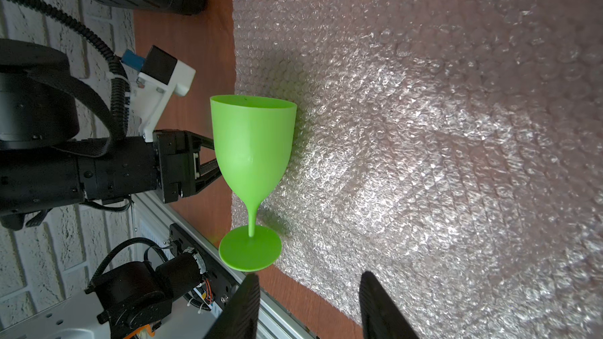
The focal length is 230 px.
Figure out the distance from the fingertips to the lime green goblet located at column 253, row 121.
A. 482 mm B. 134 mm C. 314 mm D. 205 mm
B
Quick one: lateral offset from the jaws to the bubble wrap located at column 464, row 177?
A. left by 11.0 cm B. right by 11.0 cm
B
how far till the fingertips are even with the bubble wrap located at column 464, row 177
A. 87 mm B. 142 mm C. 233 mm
A
